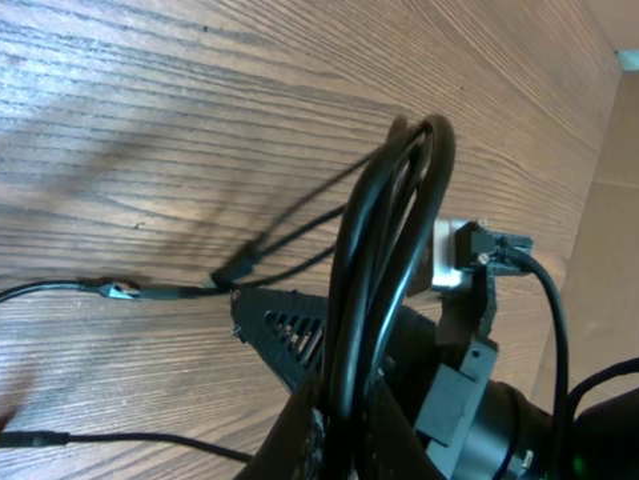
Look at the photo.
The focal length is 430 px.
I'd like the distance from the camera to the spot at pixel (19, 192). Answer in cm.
The camera is 22.8cm from the spot at pixel (19, 192).

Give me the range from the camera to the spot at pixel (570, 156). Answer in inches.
The depth is 27.9in.

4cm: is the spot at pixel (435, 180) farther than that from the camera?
Yes

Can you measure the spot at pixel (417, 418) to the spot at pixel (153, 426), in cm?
Close to 22.2cm.

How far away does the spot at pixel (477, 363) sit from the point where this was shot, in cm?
It's roughly 16.8cm from the lens.

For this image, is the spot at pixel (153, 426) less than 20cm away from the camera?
No

